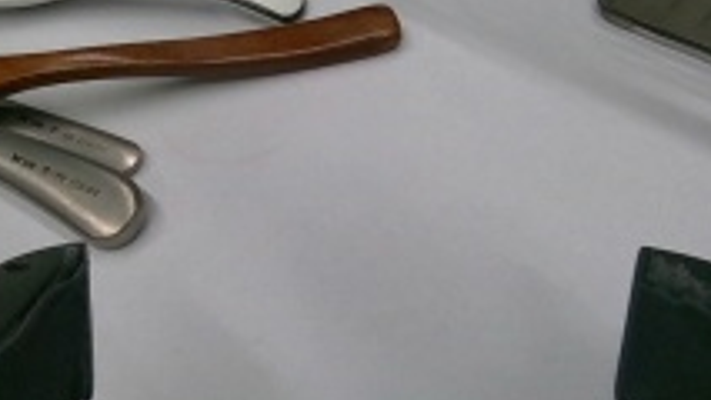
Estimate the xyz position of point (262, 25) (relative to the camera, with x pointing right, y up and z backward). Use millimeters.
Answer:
(-28, 52, -217)

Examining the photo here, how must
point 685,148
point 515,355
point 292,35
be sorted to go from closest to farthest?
point 515,355
point 685,148
point 292,35

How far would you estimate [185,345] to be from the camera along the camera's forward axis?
14.7 centimetres

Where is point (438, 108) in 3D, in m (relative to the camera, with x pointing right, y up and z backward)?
(0.021, 0.023, -0.191)

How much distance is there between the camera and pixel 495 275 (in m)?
0.16

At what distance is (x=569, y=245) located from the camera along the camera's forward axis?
6.34 inches

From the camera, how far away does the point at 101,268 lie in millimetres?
160

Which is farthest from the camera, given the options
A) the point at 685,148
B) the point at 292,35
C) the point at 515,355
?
the point at 292,35

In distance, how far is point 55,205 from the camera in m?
0.17

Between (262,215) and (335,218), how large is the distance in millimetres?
17

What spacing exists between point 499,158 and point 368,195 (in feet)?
0.11

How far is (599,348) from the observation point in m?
0.14

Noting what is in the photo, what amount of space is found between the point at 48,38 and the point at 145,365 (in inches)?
4.86

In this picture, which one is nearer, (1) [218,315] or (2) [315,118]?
(1) [218,315]

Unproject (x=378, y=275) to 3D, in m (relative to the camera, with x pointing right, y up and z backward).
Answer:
(0.005, -0.016, -0.157)

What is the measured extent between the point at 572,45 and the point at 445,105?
4.2cm

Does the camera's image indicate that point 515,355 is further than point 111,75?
No

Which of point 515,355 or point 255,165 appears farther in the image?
point 255,165

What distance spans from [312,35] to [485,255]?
0.08 meters

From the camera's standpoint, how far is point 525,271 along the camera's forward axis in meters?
0.16

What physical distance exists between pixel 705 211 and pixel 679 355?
0.09m

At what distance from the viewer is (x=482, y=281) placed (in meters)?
0.16

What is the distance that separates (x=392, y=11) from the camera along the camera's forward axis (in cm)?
20.7
